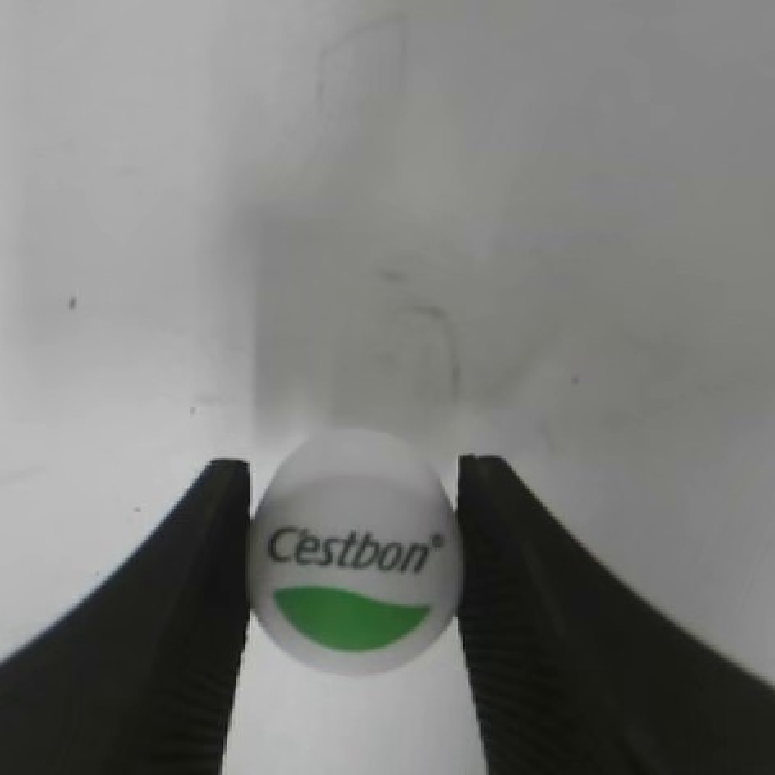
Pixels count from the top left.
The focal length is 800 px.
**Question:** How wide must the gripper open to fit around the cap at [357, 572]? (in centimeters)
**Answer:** 2.9 cm

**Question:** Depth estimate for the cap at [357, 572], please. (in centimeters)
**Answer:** 11.0 cm

